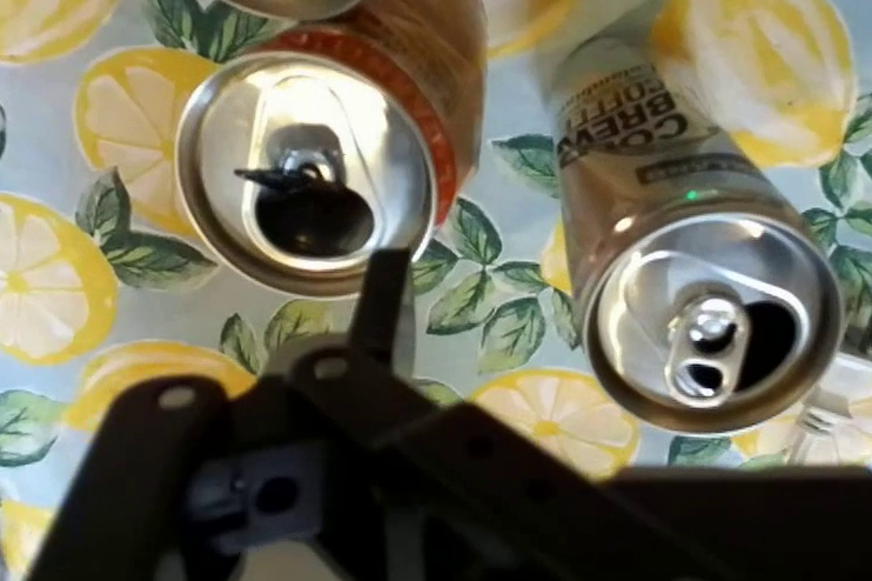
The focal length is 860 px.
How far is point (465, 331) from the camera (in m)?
0.361
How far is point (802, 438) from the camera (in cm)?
36.9
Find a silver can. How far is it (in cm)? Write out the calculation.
Pixel: (704, 286)
Endpoints: (574, 296), (764, 177)
Span in pixels = √((764 - 574)² + (296 - 177)²) = 224 px
True span ≈ 4.9 cm
Depth = focal length × true span / span in pixels = 860 × 4.9 / 224 = 18.8 cm
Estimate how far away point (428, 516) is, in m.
0.091
